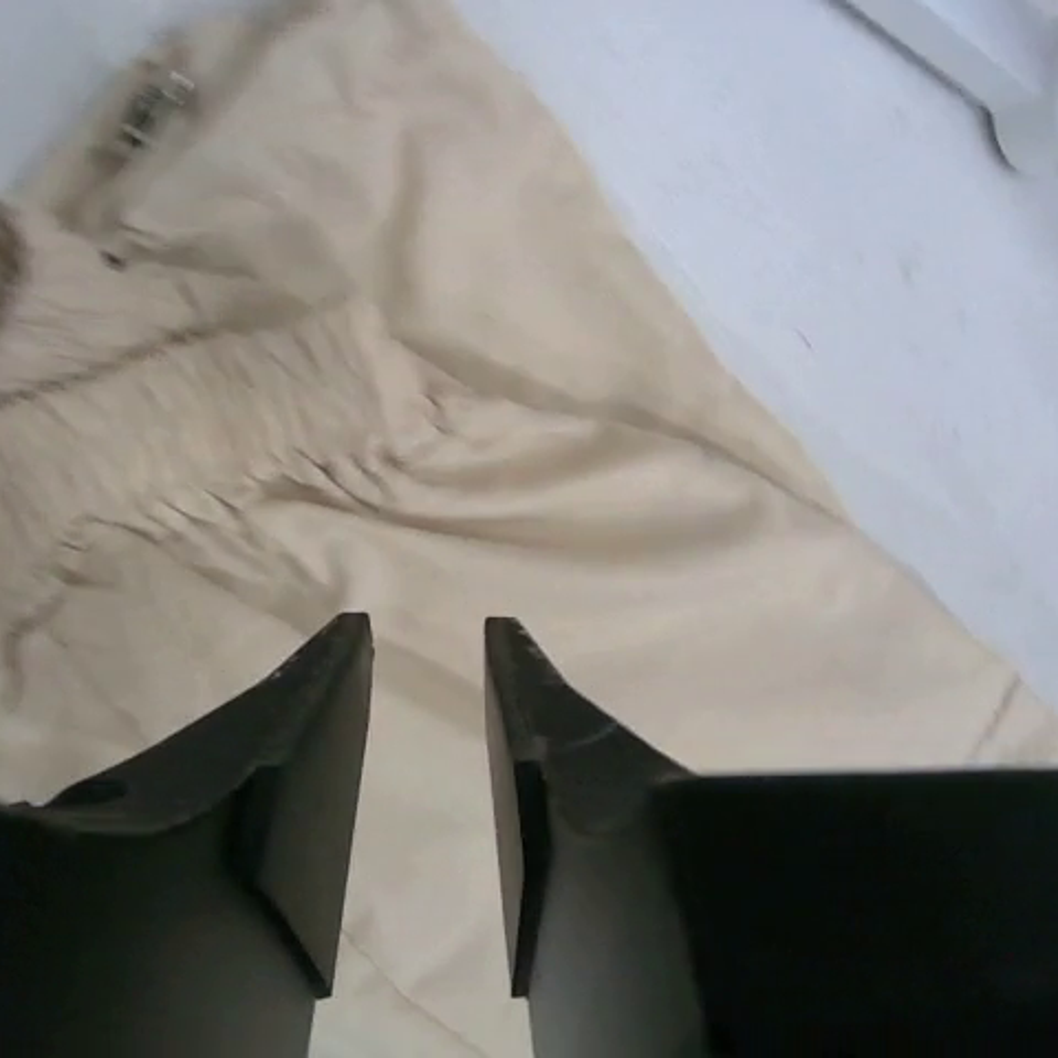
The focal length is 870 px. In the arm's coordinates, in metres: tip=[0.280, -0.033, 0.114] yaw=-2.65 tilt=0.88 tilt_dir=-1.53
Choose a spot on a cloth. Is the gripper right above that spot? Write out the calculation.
Cloth: pixel (270, 373)
Spot straight below the gripper: (272, 558)
Error right in the picture ≈ -0.001 m
Error up in the picture ≈ 0.051 m
Picture right, in the arm's axes = (cos(yaw), sin(yaw)) = (cos(-2.65), sin(-2.65)) = (-0.882, -0.472)
Picture up, in the arm's axes = (-sin(yaw), cos(yaw)) = (0.472, -0.882)
Move = error right · picture right + error up · picture up = -0.001 · (-0.882, -0.472) + 0.051 · (0.472, -0.882) = (0.025, -0.045) m
New position = tip + move = (0.280, -0.033) + (0.025, -0.045) = (0.305, -0.078) m
Distance to move = √(0.025² + (-0.045)²) = 0.051 m
Lined up (within 0.02 m)? 0.051 ≥ 0.02, so no
